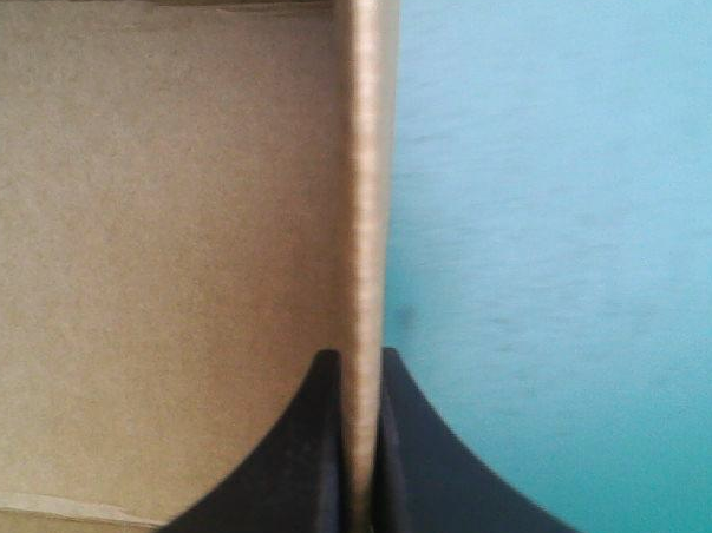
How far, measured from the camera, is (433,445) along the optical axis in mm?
84

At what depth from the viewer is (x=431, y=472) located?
0.08m

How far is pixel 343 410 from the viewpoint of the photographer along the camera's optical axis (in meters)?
0.09

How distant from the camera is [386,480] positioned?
0.08 metres

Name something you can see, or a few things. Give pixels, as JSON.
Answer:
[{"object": "upright wall", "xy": [366, 160]}]

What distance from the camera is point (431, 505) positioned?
2.73 inches

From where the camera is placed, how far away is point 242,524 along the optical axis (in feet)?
0.21

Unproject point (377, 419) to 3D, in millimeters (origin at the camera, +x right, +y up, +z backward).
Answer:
(3, -24, -92)

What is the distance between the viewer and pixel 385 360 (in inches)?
4.44

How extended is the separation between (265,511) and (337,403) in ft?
0.10

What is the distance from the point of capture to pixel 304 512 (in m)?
0.07

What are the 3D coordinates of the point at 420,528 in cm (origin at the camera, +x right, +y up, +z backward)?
(0.7, -2.8, -6.4)
